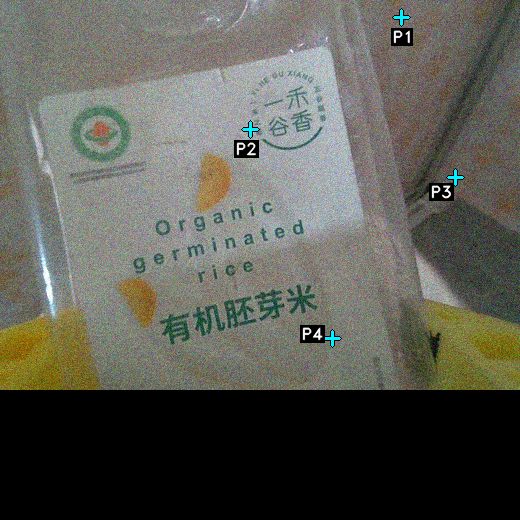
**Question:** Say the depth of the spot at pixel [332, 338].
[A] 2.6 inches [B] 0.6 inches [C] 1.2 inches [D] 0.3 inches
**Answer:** [A]

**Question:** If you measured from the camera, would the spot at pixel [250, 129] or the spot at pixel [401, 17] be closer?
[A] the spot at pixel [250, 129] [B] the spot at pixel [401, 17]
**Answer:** [A]

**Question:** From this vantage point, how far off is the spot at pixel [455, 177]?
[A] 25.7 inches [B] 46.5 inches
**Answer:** [A]

